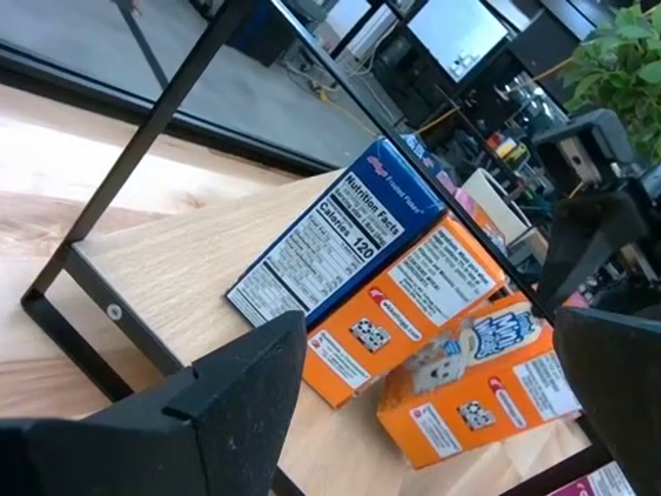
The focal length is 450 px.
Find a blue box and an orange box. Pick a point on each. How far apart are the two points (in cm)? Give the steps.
Blue box: pixel (373, 212), depth ≈ 19.0 cm
Orange box: pixel (444, 277), depth ≈ 19.4 cm
Difference in the image plane ≈ 4.1 cm
Depth difference = 19.4 − 19.0 = 0.4 cm
Total distance = √(difference in the image plane² + depth difference²) = √(4.1² + 0.4²) = 4.1 cm
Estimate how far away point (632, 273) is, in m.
0.28
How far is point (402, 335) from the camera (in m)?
0.21
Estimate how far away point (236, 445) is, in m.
0.07
